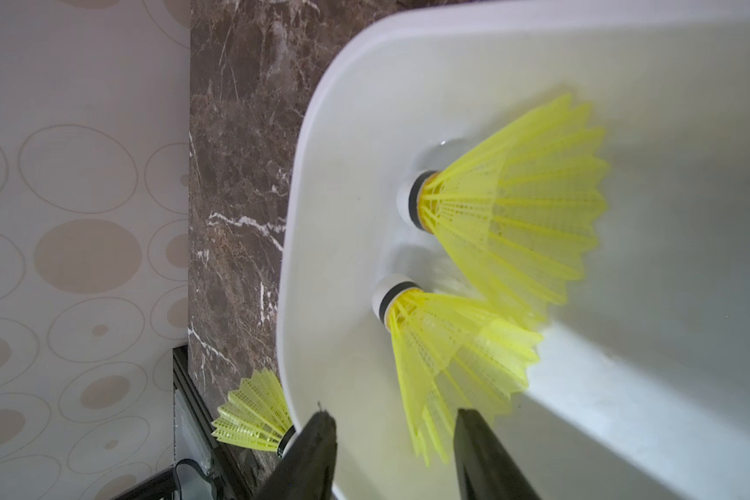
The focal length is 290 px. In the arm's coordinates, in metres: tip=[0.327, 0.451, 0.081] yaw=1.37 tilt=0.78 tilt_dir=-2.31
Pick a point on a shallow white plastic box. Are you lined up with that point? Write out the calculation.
Shallow white plastic box: pixel (662, 421)
Where the gripper would land, going straight down: (481, 361)
Error right in the picture ≈ 0.066 m
Error up in the picture ≈ -0.001 m
Picture right, in the arm's axes = (cos(yaw), sin(yaw)) = (cos(1.37), sin(1.37)) = (0.199, 0.980)
Picture up, in the arm's axes = (-sin(yaw), cos(yaw)) = (-0.980, 0.199)
Move = error right × picture right + error up × picture up = 0.066 × (0.199, 0.980) + (-0.001) × (-0.980, 0.199) = (0.014, 0.064) m
New position = tip + move = (0.327, 0.451) + (0.014, 0.064) = (0.341, 0.515) m
Length of the move = √(0.014² + 0.064²) = 0.066 m
Lined up (within 0.02 m)? 0.066 ≥ 0.02, so no
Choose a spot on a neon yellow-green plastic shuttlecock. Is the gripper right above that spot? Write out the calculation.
Neon yellow-green plastic shuttlecock: pixel (253, 422)
Where the gripper would land, going straight down: (481, 361)
Error right in the picture ≈ -0.179 m
Error up in the picture ≈ -0.089 m
Picture right, in the arm's axes = (cos(yaw), sin(yaw)) = (cos(1.37), sin(1.37)) = (0.199, 0.980)
Picture up, in the arm's axes = (-sin(yaw), cos(yaw)) = (-0.980, 0.199)
Move = error right × picture right + error up × picture up = -0.179 × (0.199, 0.980) + (-0.089) × (-0.980, 0.199) = (0.052, -0.193) m
New position = tip + move = (0.327, 0.451) + (0.052, -0.193) = (0.379, 0.258) m
Length of the move = √(0.052² + (-0.193)²) = 0.200 m
Lined up (within 0.02 m)? 0.200 ≥ 0.02, so no
